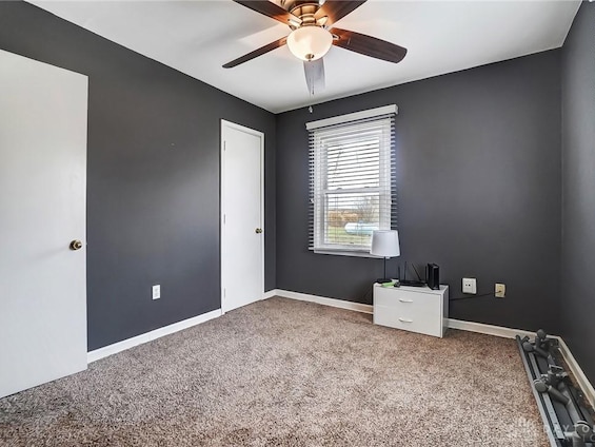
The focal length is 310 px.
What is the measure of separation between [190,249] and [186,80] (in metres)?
1.64

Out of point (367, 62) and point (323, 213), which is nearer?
point (367, 62)

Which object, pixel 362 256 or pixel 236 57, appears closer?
pixel 236 57

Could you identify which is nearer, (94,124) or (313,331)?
(94,124)

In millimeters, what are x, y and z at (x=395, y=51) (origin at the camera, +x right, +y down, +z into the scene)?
(635, -1122, 2058)

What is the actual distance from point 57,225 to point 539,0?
11.1 feet

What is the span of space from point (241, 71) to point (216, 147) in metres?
0.80

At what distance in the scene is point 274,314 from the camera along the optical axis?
3.33 meters

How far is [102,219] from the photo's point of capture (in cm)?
231

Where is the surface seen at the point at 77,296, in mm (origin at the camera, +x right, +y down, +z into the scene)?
(-1488, 494, 2052)

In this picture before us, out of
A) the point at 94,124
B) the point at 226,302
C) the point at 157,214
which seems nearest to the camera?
the point at 94,124

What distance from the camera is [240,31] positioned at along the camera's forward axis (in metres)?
2.25

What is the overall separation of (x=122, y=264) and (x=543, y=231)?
11.3 ft

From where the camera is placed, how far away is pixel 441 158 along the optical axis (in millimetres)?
3057

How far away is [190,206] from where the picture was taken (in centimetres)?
302

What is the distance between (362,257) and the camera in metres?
3.52

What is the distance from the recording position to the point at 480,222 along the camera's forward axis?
288cm

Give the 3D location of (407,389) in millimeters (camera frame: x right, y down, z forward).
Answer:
(657, 1000, 1905)

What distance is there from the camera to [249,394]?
5.98 feet

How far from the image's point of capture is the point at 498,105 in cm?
280

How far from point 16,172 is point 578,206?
3.56 metres

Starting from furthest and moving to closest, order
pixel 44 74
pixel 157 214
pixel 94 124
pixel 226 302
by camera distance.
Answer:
pixel 226 302
pixel 157 214
pixel 94 124
pixel 44 74

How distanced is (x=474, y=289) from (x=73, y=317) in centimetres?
322
